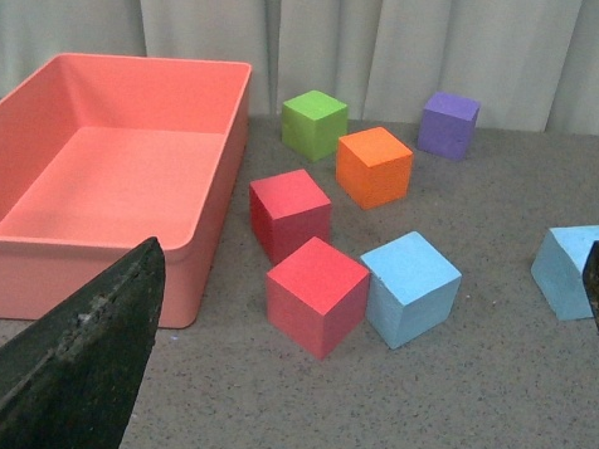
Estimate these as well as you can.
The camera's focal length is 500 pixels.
<question>How much does the wrist need to advance for the fingertips to be even with the block at (317,289)?</question>
<answer>8.2 inches</answer>
<question>Looking at the image, how far left or right of the fingertips is the block at (317,289)?</question>
<answer>left 0.6 inches</answer>
<question>In the wrist camera, up or down from the end effector centerline, how far is the block at (317,289)?</question>
<answer>down 8.2 inches</answer>
